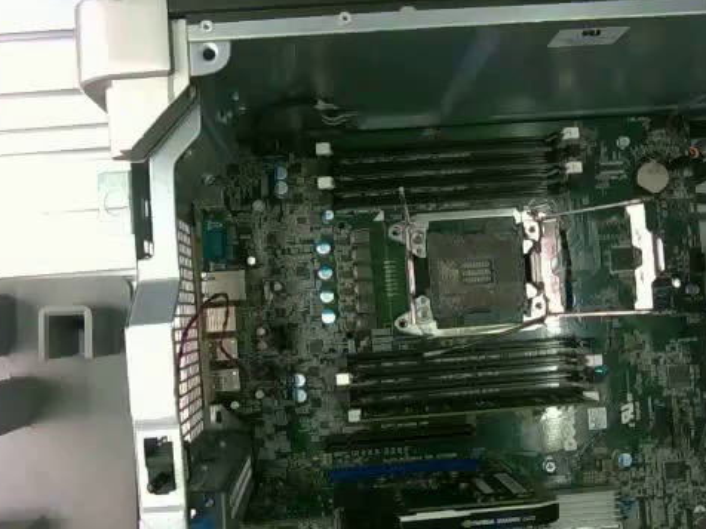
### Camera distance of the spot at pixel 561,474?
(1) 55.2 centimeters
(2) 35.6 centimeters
2

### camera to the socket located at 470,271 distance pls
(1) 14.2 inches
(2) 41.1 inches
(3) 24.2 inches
1

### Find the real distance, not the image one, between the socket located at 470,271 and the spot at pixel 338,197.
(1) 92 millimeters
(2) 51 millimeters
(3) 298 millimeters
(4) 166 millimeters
1

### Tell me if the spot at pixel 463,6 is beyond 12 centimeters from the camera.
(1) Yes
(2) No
1

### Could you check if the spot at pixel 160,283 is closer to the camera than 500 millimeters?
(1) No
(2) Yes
2

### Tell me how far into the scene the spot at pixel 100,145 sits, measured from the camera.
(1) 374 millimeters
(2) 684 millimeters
1

